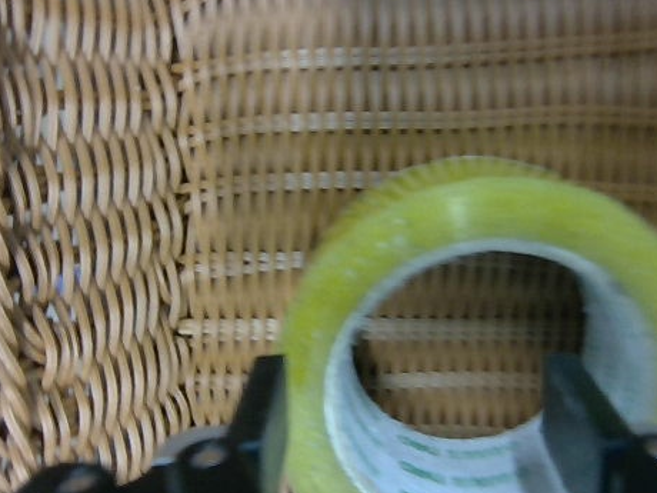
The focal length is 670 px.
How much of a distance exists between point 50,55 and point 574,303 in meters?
0.18

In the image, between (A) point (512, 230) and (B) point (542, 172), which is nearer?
(A) point (512, 230)

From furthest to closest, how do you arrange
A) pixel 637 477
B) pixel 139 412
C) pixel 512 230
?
pixel 139 412, pixel 512 230, pixel 637 477

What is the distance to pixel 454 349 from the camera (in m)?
0.23

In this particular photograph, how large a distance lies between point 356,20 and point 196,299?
0.354 ft

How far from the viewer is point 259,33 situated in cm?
21.1

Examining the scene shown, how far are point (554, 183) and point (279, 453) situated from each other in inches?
3.58

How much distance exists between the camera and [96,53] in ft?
0.65

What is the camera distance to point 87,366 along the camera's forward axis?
0.683 feet

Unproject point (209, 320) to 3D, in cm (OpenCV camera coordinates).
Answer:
(-4.1, 2.6, 23.6)

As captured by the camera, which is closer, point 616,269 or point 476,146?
point 616,269

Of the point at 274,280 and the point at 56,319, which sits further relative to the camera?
the point at 274,280

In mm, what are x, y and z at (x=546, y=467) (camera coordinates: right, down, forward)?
(69, 70, 210)

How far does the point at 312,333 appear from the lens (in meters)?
0.18

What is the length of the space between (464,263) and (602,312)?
0.05 meters

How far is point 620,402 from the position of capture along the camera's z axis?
7.51 inches

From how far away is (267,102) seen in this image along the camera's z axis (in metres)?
0.22

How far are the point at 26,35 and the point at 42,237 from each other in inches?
2.17

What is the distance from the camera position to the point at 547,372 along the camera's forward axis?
0.15m

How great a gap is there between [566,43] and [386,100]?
2.32 inches

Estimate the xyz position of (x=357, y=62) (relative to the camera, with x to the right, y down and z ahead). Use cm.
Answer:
(0.9, -5.9, 21.0)

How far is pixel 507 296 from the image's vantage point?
0.733ft

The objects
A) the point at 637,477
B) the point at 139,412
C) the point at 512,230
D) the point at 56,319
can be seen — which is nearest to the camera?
the point at 637,477
